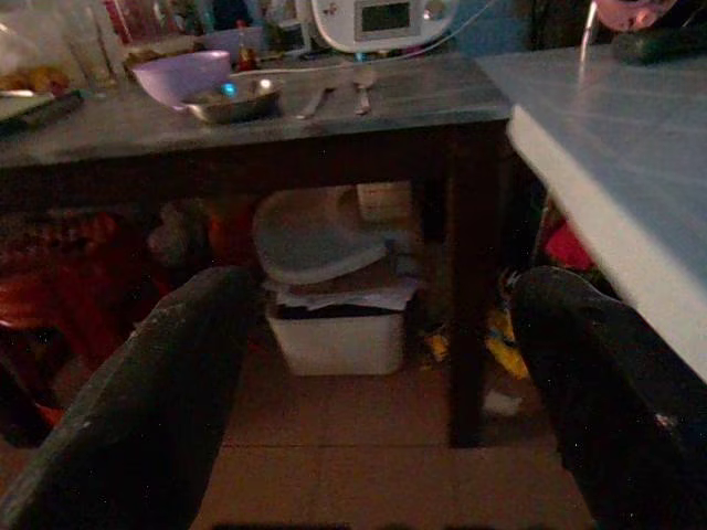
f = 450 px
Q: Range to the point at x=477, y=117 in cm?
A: About 46.8 centimeters
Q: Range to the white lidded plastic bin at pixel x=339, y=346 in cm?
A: About 97.1 centimeters
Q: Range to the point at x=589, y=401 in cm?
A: About 7.1 centimeters
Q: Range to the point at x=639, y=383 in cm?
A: About 6.1 centimeters
